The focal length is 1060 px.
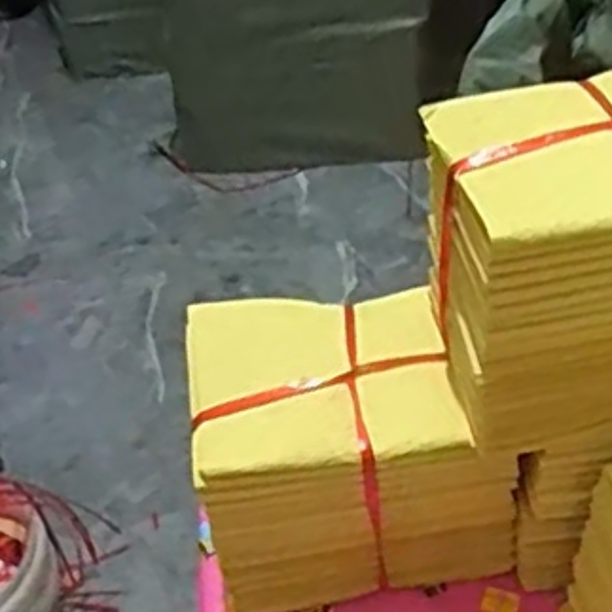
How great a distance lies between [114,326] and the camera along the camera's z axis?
1934 millimetres

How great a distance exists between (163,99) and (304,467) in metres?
1.90

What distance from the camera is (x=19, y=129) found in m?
2.47

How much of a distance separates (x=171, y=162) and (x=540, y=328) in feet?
6.19

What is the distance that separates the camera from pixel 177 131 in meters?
2.30

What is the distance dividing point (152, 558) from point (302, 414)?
1.06 meters

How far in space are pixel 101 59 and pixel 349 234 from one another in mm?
867

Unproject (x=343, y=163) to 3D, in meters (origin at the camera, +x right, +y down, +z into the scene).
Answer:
(0.078, -0.286, 2.158)

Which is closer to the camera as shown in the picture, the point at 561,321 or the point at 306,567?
the point at 561,321

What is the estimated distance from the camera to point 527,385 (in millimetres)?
472

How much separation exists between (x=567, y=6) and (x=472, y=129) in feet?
4.06

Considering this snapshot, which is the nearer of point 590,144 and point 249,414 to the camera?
point 590,144

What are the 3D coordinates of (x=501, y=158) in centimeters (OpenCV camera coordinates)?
(8.4, -6.4, 45.8)

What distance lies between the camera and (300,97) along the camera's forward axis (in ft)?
7.07

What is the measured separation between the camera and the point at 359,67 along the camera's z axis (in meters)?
2.09

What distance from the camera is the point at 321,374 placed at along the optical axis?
0.55m

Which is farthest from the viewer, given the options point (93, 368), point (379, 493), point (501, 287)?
point (93, 368)

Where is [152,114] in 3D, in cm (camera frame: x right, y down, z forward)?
(-32.5, -40.7, 231.6)

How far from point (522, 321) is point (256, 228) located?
1.59m

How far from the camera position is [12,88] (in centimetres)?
258.9

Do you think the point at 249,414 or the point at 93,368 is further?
the point at 93,368

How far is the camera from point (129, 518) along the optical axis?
1609 millimetres

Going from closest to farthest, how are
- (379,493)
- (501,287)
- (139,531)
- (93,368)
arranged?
(501,287), (379,493), (139,531), (93,368)
